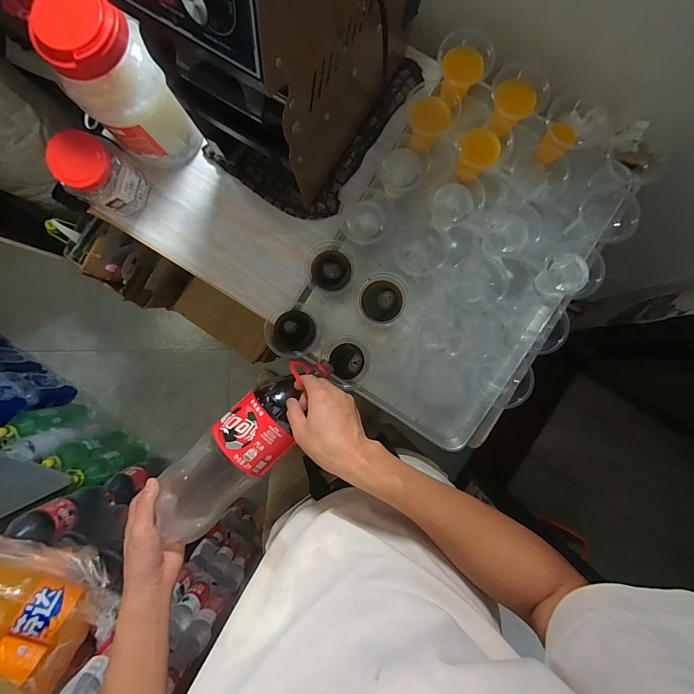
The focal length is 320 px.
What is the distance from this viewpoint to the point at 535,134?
588 mm

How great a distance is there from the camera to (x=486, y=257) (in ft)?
1.931

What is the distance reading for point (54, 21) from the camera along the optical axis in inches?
16.31

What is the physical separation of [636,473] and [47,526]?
217.1 cm

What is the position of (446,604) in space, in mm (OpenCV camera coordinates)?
(87, 225, 277)

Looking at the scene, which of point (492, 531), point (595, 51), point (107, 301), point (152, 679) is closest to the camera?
point (492, 531)

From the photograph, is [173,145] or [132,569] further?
[173,145]

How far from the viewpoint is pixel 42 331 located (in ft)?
4.754

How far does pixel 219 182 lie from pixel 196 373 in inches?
40.20

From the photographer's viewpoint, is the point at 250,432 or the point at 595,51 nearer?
the point at 250,432

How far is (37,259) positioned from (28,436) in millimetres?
832

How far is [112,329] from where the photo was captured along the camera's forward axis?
56.53 inches

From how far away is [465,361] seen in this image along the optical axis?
584 millimetres

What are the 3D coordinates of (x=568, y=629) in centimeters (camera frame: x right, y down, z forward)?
(16.3, 20.9, 23.4)

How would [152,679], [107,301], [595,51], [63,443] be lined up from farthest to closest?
[107,301] > [63,443] > [595,51] > [152,679]

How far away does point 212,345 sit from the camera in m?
1.425

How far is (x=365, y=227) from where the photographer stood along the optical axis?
567mm

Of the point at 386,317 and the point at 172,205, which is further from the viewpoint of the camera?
the point at 172,205

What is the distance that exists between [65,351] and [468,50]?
1813 millimetres

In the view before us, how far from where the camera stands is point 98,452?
4.040 feet

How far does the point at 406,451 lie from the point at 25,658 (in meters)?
0.914

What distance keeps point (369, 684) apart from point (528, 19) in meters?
0.882

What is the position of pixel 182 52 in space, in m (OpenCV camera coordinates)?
(-0.197, -0.353, 0.380)
